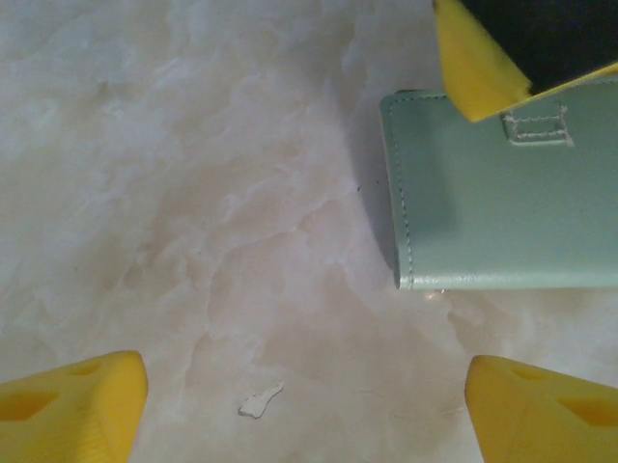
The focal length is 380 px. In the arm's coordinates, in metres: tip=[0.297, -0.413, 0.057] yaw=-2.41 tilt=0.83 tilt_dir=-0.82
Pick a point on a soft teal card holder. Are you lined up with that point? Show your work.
Soft teal card holder: at (505, 200)
Spot straight below the gripper: (308, 375)
Offset right in the image ~ 0.066 m
Offset up in the image ~ 0.054 m
Image right, in the arm's axes = (cos(yaw), sin(yaw)) = (cos(-2.41), sin(-2.41)) = (-0.744, -0.668)
Image up, in the arm's axes = (-sin(yaw), cos(yaw)) = (0.668, -0.744)
Move = offset right * image right + offset up * image up = 0.066 * (-0.744, -0.668) + 0.054 * (0.668, -0.744) = (-0.013, -0.084) m
New position = tip + move = (0.297, -0.413) + (-0.013, -0.084) = (0.284, -0.497) m
Distance to move = sqrt((-0.013)**2 + (-0.084)**2) = 0.085 m
Lined up (within 0.02 m)? 0.085 >= 0.02, so no
